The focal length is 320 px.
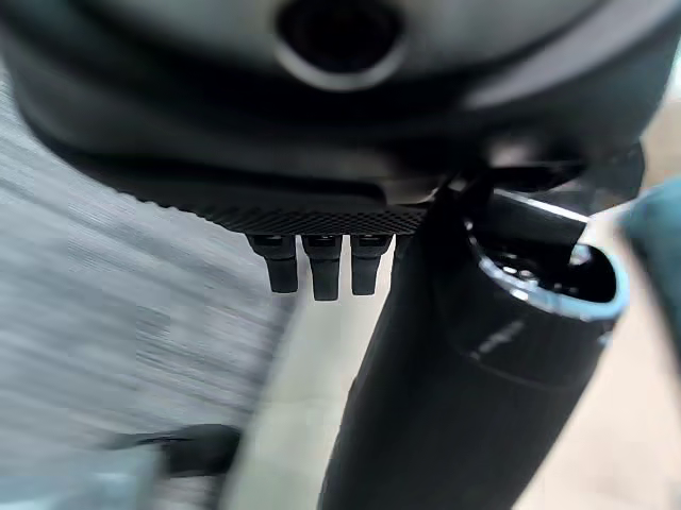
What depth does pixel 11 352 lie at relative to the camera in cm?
44.5

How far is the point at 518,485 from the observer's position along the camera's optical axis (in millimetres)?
74

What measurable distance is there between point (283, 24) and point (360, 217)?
0.137 ft

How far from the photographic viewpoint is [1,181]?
0.472m

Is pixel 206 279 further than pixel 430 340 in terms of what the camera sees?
Yes

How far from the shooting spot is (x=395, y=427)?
7.6 centimetres

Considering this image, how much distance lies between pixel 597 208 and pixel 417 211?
0.035 metres

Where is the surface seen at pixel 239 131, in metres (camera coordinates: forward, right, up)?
(0.052, -0.019, 0.022)

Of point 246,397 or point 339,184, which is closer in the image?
point 339,184

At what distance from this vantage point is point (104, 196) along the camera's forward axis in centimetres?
52.7

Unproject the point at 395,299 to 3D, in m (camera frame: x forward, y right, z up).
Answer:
(0.076, 0.009, -0.007)

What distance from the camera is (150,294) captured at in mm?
533

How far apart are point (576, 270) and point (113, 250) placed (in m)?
0.630

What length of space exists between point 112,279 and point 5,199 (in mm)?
184

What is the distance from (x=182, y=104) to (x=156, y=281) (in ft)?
1.906

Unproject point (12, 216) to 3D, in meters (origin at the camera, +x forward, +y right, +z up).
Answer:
(0.471, -0.508, 0.076)

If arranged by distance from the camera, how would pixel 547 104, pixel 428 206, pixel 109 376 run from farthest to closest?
pixel 109 376 > pixel 428 206 > pixel 547 104

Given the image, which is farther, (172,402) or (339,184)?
(172,402)

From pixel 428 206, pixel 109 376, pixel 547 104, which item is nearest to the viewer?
pixel 547 104

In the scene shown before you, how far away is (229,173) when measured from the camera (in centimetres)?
6.0

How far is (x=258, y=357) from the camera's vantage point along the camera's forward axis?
1.931 feet

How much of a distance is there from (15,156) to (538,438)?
0.725 meters

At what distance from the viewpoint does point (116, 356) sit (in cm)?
49.9
